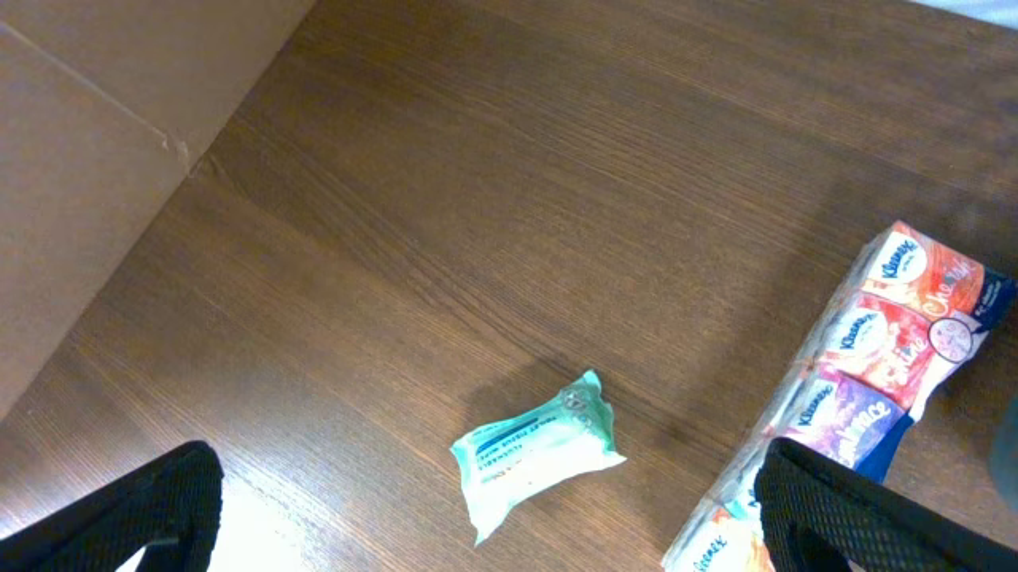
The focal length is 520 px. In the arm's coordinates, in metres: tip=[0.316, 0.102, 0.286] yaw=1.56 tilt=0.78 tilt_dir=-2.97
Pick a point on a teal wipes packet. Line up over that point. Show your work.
Teal wipes packet: at (520, 453)
Going straight down, the gripper lands at: (577, 456)
Gap right in the image ≈ -0.037 m
Gap up in the image ≈ 0.002 m
Image right, in the arm's axes = (cos(yaw), sin(yaw)) = (cos(1.56), sin(1.56)) = (0.011, 1.000)
Image up, in the arm's axes = (-sin(yaw), cos(yaw)) = (-1.000, 0.011)
Move = gap right · image right + gap up · image up = -0.037 · (0.011, 1.000) + 0.002 · (-1.000, 0.011) = (-0.002, -0.037) m
New position = tip + move = (0.316, 0.102) + (-0.002, -0.037) = (0.314, 0.065) m
Length of the move = √((-0.002)² + (-0.037)²) = 0.037 m
Lined up already (within 0.02 m)? 0.037 ≥ 0.02, so no
